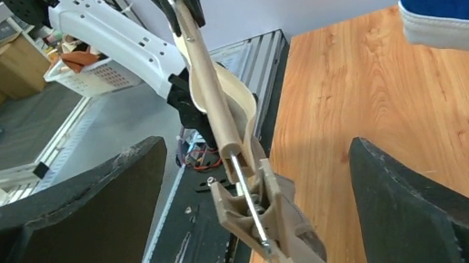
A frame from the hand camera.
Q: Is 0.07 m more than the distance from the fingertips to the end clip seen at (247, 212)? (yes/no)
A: yes
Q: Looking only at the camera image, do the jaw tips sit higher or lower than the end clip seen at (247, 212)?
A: higher
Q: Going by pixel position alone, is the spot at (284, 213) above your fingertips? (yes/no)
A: no
